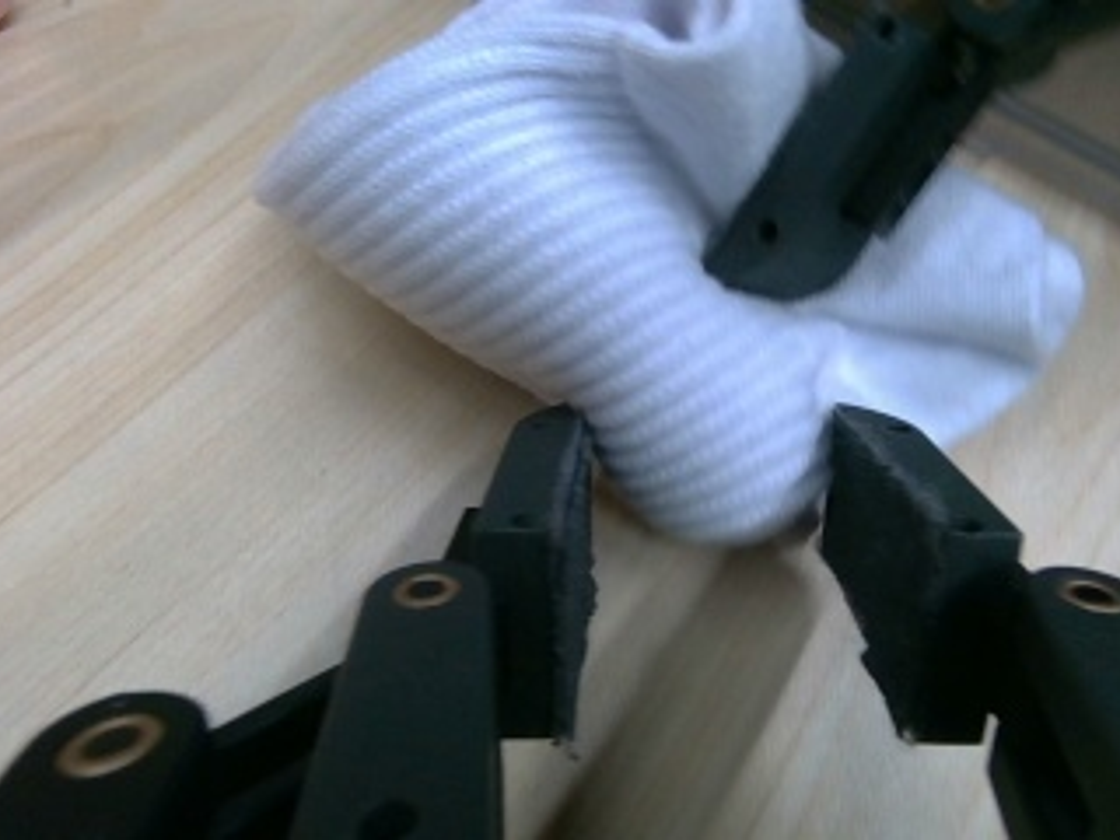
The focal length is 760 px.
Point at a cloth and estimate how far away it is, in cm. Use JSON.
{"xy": [516, 176], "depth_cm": 8.7}
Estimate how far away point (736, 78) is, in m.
0.084
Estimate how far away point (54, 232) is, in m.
0.123
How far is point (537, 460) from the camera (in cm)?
8.0
